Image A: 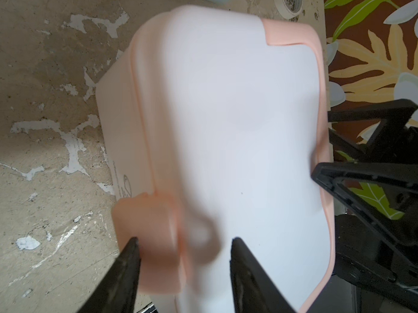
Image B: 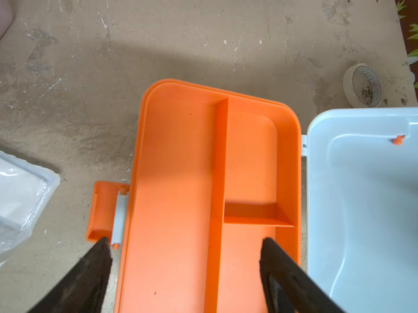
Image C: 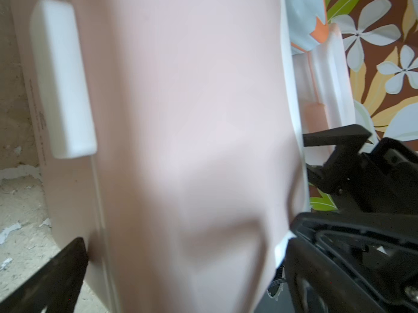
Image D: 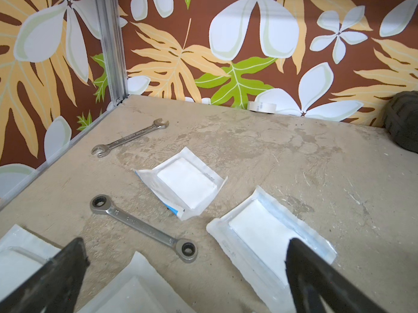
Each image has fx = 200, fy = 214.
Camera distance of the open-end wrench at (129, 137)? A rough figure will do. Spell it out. thirty-six centimetres
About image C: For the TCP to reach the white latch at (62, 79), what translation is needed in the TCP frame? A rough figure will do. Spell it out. left: four centimetres, up: eight centimetres and back: zero centimetres
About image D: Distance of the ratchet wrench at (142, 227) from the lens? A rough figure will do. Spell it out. twenty-three centimetres
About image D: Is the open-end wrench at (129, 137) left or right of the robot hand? left
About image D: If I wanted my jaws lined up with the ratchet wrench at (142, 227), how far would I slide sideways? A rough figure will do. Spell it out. left: five centimetres
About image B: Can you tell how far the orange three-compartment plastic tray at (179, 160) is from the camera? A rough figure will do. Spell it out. nineteen centimetres
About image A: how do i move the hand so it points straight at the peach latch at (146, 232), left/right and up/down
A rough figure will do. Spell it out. left: two centimetres and up: one centimetre
